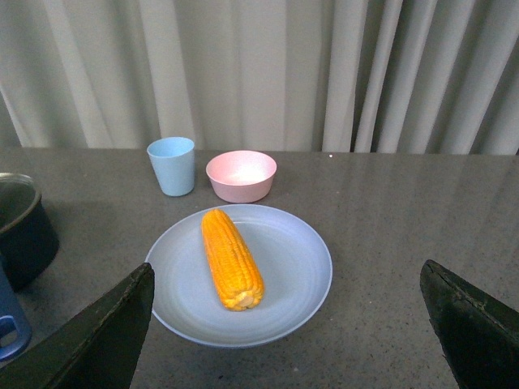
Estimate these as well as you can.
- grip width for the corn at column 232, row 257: 5.0 centimetres
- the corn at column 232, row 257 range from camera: 36.5 centimetres
